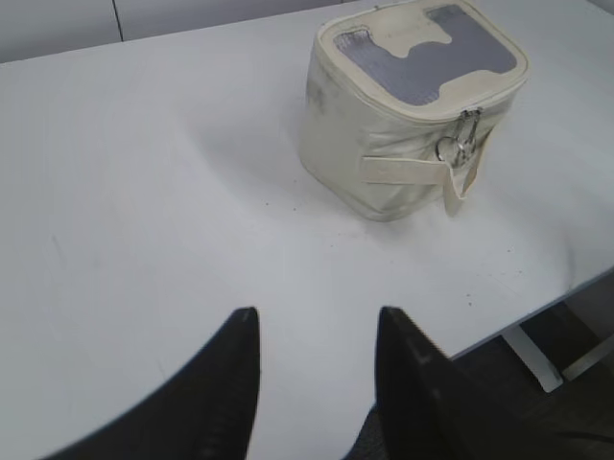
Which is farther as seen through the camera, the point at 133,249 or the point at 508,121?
the point at 508,121

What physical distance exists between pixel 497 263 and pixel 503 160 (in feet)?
0.510

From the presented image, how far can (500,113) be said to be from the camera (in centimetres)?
43.3

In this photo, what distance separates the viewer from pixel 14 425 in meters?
0.324

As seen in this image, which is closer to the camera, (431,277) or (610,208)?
(431,277)

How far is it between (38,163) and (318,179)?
0.948 ft

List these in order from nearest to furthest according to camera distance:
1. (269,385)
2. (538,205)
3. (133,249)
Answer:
1. (269,385)
2. (133,249)
3. (538,205)

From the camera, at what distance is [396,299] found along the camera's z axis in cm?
41.7

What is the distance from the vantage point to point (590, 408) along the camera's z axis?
1093mm

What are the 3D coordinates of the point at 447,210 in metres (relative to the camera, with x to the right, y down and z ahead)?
(0.137, -0.004, 0.460)

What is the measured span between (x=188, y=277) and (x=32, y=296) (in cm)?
12.4

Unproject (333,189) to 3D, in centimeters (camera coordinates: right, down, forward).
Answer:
(2.8, -2.6, 49.4)

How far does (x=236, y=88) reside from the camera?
60.6 centimetres

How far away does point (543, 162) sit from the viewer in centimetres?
55.6

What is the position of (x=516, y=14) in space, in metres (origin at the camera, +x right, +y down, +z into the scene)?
(0.355, -0.339, 0.808)

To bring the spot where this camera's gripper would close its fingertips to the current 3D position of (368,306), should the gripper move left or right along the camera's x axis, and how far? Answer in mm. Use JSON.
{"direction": "right", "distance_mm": 51}

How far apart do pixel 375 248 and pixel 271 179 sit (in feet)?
0.442

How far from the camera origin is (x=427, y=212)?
48.9 cm

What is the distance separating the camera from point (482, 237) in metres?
0.472

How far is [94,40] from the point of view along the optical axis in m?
0.669

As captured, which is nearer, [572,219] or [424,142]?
[424,142]

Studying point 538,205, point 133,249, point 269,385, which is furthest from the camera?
point 538,205

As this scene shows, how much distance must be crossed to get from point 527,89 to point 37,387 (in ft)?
2.164

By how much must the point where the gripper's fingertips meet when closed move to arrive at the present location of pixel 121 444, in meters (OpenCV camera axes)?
(-0.028, -0.004, -0.055)

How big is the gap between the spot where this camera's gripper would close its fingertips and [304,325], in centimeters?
27.9

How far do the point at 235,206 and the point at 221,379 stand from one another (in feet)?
1.301

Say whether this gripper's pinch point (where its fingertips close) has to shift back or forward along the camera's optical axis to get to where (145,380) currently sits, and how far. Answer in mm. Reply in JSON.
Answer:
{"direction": "forward", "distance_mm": 232}
